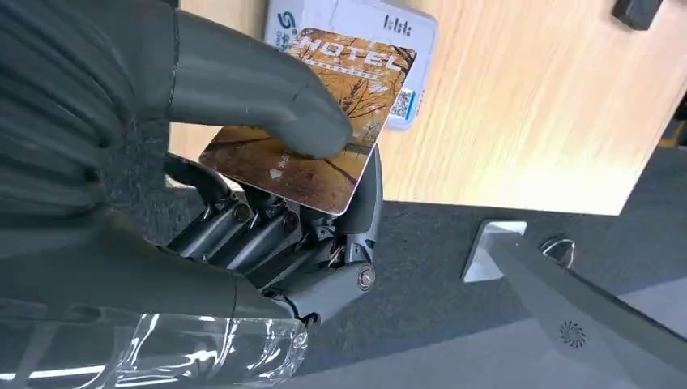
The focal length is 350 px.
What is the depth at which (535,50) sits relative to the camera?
33.8 cm

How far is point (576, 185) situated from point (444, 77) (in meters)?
0.28

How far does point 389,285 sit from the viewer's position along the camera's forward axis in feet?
4.75

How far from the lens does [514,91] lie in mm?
347

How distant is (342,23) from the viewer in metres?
0.23

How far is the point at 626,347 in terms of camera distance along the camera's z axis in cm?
103.9

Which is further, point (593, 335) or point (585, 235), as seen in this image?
point (585, 235)

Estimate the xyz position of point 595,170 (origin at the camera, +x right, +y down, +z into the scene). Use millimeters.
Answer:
(334, -35, 461)

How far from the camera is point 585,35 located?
357 mm

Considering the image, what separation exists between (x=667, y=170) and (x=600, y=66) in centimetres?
239.9

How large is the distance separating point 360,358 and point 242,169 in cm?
160.6

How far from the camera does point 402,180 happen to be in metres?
0.33

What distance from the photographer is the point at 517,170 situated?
395 millimetres

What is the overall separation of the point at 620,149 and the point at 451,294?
1306 millimetres

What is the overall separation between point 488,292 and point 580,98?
62.25 inches

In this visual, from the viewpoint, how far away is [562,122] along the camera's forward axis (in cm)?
39.6

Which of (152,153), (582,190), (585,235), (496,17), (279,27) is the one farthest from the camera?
(585,235)

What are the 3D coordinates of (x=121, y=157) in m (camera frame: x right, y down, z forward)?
(-0.548, -0.097, 0.853)

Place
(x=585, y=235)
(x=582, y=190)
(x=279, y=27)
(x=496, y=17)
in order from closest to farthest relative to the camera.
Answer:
(x=279, y=27), (x=496, y=17), (x=582, y=190), (x=585, y=235)

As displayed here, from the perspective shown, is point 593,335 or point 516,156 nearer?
point 516,156

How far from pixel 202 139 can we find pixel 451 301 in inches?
64.79

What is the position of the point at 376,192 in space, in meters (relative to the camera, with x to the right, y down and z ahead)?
(0.012, -0.002, 0.137)
